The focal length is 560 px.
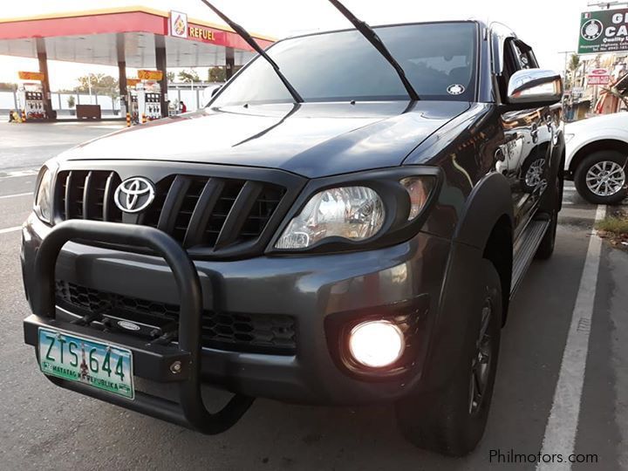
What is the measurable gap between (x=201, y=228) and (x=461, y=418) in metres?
1.13

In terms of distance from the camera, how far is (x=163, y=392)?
2574 mm

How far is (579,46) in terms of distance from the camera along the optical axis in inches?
1050

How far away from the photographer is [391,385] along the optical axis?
1703 millimetres

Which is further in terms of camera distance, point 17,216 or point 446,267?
point 17,216

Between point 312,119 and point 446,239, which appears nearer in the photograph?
point 446,239

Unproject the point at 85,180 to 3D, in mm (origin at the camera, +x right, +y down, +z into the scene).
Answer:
(-844, -204, 2074)

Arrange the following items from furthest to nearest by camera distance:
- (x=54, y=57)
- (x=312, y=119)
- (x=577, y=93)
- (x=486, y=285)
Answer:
(x=577, y=93), (x=54, y=57), (x=312, y=119), (x=486, y=285)

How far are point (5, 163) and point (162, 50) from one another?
709 inches

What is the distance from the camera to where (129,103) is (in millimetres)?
27797

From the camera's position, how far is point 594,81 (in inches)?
1062

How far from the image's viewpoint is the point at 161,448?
2285 mm

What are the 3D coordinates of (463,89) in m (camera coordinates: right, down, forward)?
(0.72, -0.70, 2.71)

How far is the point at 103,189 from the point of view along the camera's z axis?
2031 mm

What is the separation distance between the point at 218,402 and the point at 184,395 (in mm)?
935

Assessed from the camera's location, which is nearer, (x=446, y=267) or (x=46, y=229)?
(x=446, y=267)

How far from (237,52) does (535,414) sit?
33669 millimetres

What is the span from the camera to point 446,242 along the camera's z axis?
5.84 ft

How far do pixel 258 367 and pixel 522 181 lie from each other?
207 cm

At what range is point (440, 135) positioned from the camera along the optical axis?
203 centimetres

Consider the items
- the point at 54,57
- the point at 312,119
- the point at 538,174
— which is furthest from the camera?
the point at 54,57

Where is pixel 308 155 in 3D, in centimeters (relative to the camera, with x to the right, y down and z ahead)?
(-2, -26, 182)

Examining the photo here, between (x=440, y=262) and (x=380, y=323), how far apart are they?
275 mm
